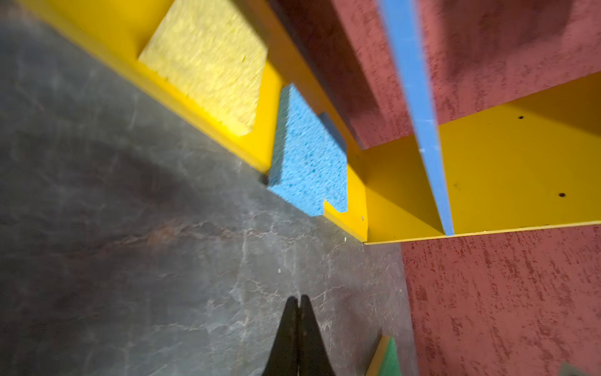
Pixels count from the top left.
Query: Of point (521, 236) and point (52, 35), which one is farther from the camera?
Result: point (521, 236)
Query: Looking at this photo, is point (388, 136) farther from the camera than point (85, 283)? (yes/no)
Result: Yes
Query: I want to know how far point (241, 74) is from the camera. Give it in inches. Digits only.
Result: 6.6
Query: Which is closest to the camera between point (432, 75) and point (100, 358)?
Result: point (100, 358)
